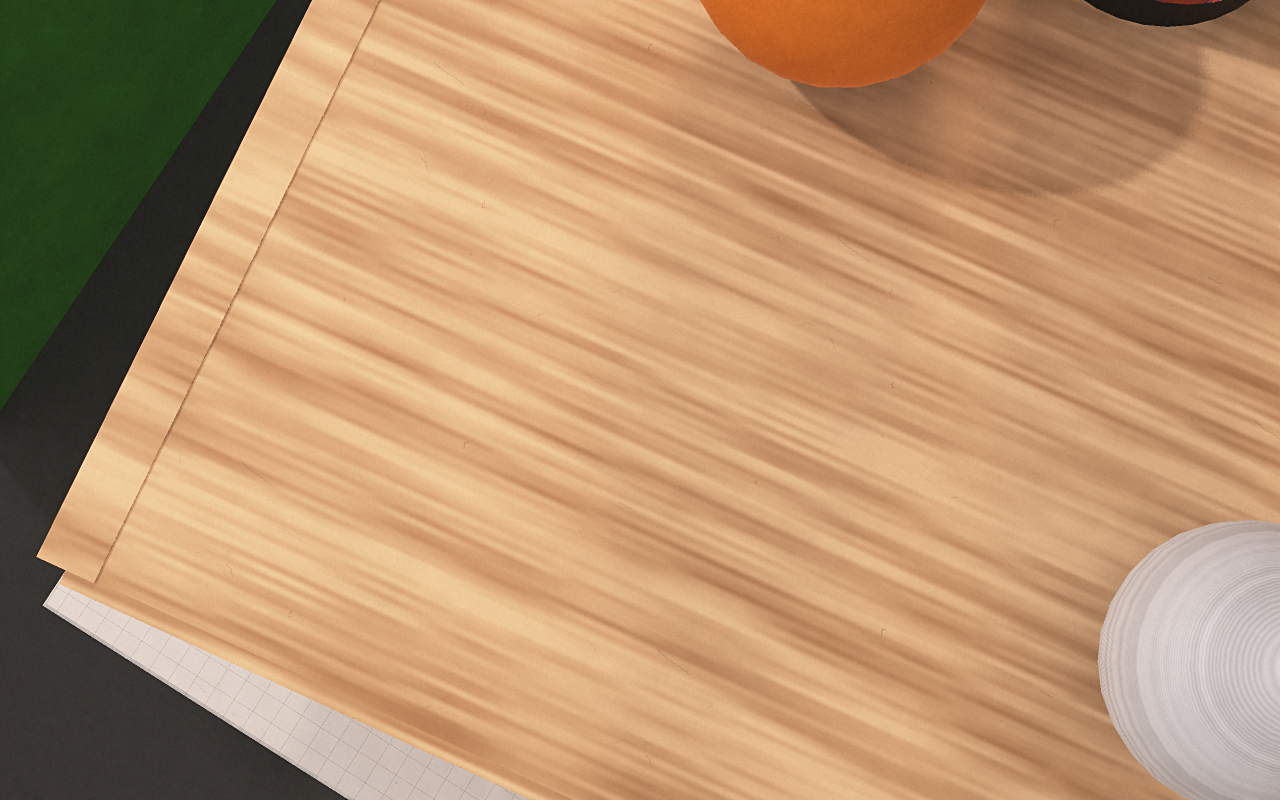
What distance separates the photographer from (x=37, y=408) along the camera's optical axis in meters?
1.440

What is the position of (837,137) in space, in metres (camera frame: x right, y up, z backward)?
(0.048, 0.063, -0.403)

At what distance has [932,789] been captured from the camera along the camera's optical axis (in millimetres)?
382

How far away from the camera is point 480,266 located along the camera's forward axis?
15.65 inches

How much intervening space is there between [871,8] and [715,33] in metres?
0.065

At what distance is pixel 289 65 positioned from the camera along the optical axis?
403mm

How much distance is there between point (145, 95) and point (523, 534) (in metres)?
1.074

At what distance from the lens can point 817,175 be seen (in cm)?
40.1

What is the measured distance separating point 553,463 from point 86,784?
1.141 m

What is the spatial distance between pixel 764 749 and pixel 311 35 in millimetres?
201

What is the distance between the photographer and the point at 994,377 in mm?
395

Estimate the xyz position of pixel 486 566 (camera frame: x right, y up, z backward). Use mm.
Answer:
(-36, -39, -388)

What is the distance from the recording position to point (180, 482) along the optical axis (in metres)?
0.390

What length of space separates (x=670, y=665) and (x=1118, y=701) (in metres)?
0.100

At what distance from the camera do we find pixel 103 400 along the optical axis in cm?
144.1

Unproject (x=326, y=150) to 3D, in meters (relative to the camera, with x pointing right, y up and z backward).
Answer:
(-0.075, 0.060, -0.401)

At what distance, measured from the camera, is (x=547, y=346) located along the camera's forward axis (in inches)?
15.55

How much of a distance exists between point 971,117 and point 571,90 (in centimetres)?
9.7
